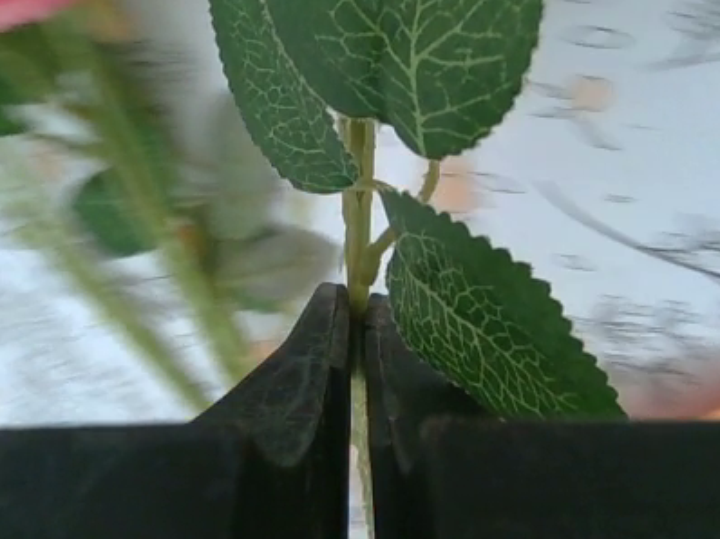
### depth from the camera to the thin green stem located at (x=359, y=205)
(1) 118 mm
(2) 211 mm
(1) 118 mm

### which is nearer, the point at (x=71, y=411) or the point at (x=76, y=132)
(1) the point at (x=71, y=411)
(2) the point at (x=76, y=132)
(2) the point at (x=76, y=132)

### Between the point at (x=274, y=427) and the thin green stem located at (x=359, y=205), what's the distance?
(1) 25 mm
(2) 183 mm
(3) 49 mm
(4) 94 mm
(3) 49 mm

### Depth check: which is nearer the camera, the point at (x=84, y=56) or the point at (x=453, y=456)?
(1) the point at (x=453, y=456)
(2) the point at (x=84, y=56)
(1) the point at (x=453, y=456)

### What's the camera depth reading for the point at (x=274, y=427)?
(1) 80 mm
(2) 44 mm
(1) 80 mm

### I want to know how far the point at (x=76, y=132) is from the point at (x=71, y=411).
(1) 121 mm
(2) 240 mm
(1) 121 mm

